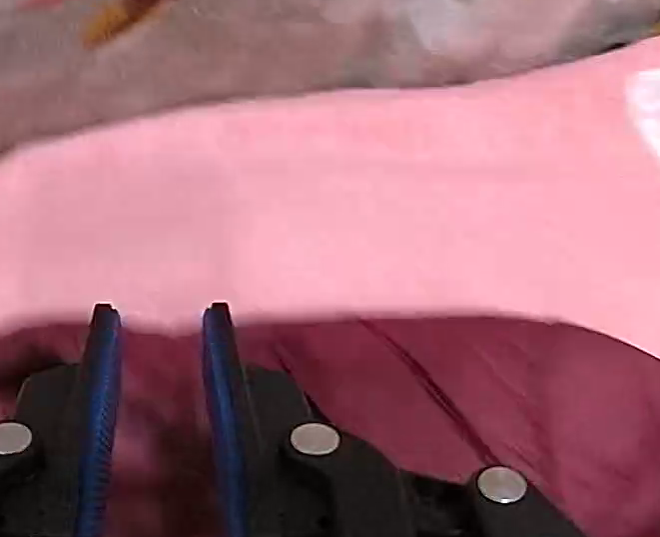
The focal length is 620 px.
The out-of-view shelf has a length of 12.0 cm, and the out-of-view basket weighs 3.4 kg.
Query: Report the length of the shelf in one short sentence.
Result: The shelf is 12.0 cm long.
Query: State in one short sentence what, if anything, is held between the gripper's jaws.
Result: The jaws are open and not gripping anything, though their tips are at the edge of the pink fabric.
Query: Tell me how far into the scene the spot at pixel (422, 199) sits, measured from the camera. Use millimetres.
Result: 262
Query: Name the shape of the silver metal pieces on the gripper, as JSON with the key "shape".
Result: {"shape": "round"}
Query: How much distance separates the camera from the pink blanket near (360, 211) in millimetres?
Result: 258
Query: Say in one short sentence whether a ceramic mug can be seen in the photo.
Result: No, there is no ceramic mug in the photo.
